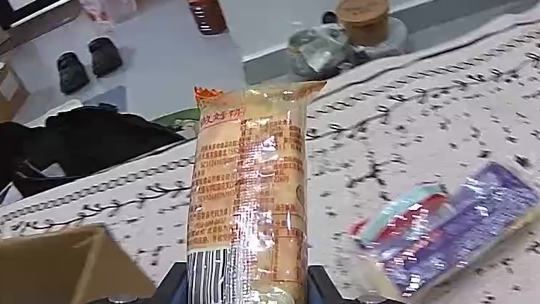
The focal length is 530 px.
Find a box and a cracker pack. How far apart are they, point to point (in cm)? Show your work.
Box: pixel (65, 270), depth ≈ 31.9 cm
Cracker pack: pixel (248, 206), depth ≈ 13.3 cm
Gap in the image plane ≈ 13.4 cm
Depth gap = 31.9 - 13.3 = 18.6 cm
Distance = √(gap in the image plane² + depth gap²) = √(13.4² + 18.6²) = 22.9 cm
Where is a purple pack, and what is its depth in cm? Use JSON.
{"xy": [460, 235], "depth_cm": 27.8}
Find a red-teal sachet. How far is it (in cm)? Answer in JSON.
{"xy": [396, 213], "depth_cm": 32.3}
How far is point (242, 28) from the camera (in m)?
1.435
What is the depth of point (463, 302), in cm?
27.3
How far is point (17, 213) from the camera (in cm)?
51.9
